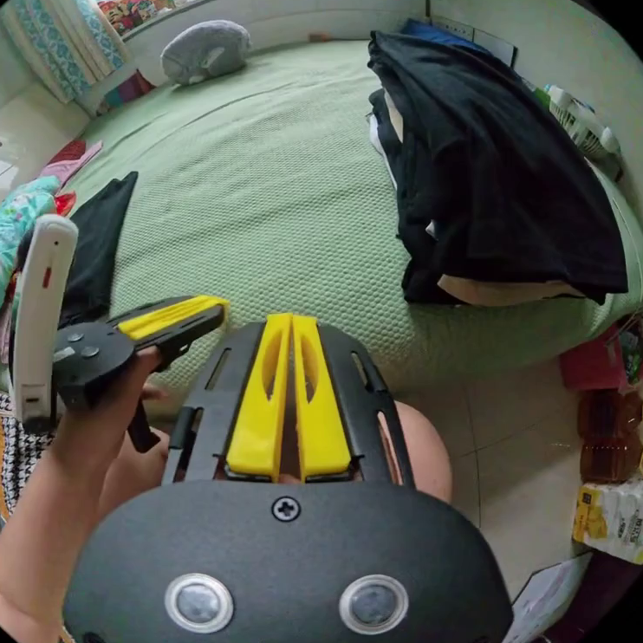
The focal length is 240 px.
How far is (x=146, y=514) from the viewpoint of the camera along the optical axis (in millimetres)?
35

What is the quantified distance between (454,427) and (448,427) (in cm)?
2.0

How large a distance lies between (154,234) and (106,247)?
11.3 cm

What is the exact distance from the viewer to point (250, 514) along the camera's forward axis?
1.65 inches

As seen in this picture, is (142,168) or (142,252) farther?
(142,168)

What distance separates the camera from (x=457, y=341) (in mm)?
247

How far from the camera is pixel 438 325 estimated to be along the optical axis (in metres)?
0.243

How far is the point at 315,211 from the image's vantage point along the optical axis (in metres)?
0.303

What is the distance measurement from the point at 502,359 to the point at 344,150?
1.249ft

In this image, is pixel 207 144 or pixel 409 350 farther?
pixel 207 144

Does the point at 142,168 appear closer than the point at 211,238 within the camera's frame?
No

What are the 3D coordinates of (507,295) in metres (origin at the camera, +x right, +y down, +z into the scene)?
(0.180, -0.025, 0.196)

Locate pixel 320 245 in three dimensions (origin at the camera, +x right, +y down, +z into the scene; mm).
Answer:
(0, -91, 282)

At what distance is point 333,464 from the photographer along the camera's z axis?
0.061 m

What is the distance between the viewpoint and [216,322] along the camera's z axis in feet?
0.705

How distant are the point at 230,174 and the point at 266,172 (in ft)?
0.218

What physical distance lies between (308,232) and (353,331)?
0.450 feet

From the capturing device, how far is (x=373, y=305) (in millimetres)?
250

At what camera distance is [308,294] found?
0.261 metres

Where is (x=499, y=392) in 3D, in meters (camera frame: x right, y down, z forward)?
(0.557, 0.214, 0.622)

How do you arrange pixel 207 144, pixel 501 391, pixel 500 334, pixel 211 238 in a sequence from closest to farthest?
pixel 500 334
pixel 211 238
pixel 207 144
pixel 501 391

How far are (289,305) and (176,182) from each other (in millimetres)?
357

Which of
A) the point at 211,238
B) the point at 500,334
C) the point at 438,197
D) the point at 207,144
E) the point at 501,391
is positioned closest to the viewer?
the point at 438,197
